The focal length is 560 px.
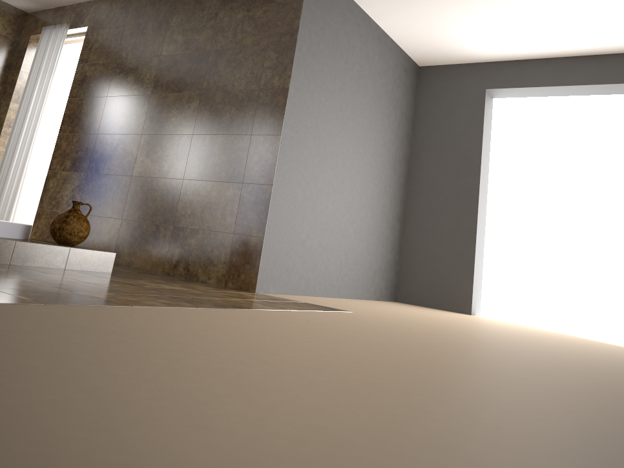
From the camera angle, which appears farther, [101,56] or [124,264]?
[101,56]

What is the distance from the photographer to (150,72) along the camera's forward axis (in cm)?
471

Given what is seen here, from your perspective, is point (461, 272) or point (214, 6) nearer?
point (214, 6)

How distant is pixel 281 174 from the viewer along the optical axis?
3.93 meters

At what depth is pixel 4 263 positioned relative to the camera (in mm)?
3003

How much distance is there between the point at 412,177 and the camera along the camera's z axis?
585 centimetres

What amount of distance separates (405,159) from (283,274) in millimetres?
2309

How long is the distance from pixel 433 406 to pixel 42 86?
218 inches

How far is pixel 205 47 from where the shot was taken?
4.41 metres

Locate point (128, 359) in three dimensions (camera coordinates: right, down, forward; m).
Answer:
(-0.36, 0.24, 1.18)

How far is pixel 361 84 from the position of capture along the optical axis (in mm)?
4826

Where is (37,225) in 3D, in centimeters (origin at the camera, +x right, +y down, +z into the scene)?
(-250, -8, 519)

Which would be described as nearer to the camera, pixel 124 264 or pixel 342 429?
pixel 342 429

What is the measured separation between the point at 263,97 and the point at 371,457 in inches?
137

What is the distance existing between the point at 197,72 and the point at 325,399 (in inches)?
150

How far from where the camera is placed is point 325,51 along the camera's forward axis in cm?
427

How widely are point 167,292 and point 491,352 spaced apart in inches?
58.9

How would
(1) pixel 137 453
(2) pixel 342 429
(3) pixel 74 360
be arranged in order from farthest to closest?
(3) pixel 74 360 → (2) pixel 342 429 → (1) pixel 137 453

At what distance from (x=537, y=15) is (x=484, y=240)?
2264 mm

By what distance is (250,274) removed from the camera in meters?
3.87

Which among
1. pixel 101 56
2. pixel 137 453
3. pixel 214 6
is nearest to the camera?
pixel 137 453

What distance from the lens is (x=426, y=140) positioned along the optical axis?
229 inches

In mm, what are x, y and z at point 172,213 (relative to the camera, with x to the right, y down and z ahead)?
(-1059, -160, 4322)
